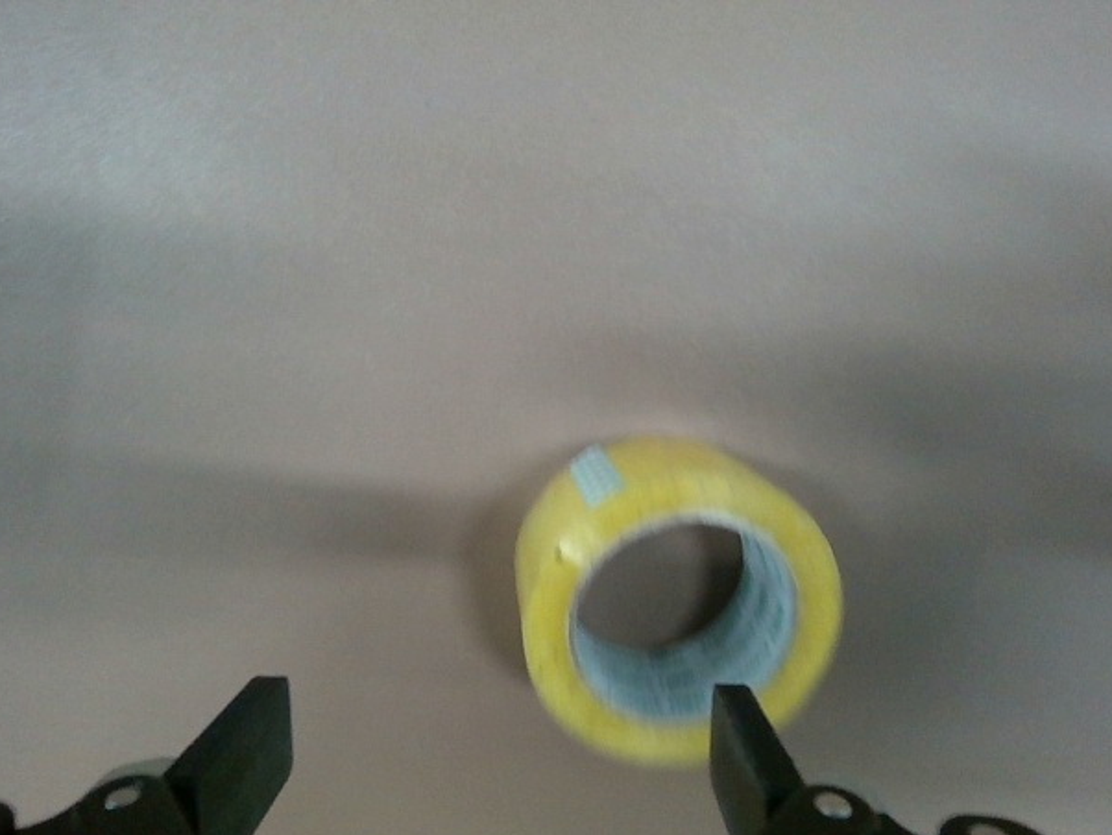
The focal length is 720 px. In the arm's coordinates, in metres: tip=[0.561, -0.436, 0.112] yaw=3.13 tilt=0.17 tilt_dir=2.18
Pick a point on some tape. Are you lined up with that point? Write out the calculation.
Tape: at (634, 702)
Where the gripper would land: (490, 547)
Offset right in the picture ≈ 0.049 m
Offset up in the picture ≈ -0.047 m
Picture right, in the arm's axes = (cos(yaw), sin(yaw)) = (cos(3.13), sin(3.13)) = (-1.000, 0.012)
Picture up, in the arm's axes = (-sin(yaw), cos(yaw)) = (-0.012, -1.000)
Move = offset right × picture right + offset up × picture up = 0.049 × (-1.000, 0.012) + (-0.047) × (-0.012, -1.000) = (-0.048, 0.048) m
New position = tip + move = (0.561, -0.436) + (-0.048, 0.048) = (0.513, -0.388) m
Length of the move = √((-0.048)² + 0.048²) = 0.068 m
Lined up (within 0.02 m)? 0.068 ≥ 0.02, so no
